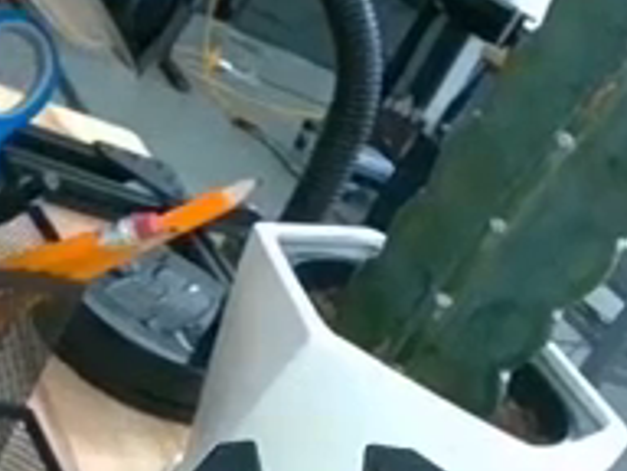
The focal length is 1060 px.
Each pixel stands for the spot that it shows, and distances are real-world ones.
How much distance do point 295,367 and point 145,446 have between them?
6.94 inches

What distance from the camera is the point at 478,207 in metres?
0.332

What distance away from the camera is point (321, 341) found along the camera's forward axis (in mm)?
308

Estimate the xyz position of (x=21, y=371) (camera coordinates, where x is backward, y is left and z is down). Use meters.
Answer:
(-0.348, 0.099, 0.046)

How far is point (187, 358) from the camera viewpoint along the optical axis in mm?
499

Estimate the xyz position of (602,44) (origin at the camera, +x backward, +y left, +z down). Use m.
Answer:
(-0.317, -0.082, -0.054)

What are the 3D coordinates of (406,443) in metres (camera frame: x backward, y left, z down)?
(-0.309, -0.027, 0.061)

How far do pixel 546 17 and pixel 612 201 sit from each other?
0.201 ft

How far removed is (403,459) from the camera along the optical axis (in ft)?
0.335

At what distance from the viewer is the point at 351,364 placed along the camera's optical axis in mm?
306

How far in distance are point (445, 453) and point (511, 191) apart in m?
0.080

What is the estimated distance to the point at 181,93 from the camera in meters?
4.468

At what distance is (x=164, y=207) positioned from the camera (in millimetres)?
691

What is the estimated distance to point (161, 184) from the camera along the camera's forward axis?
706 mm

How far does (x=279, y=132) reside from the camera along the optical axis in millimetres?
4657

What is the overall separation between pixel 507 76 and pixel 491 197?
0.041 m

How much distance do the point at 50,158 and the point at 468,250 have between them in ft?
1.341
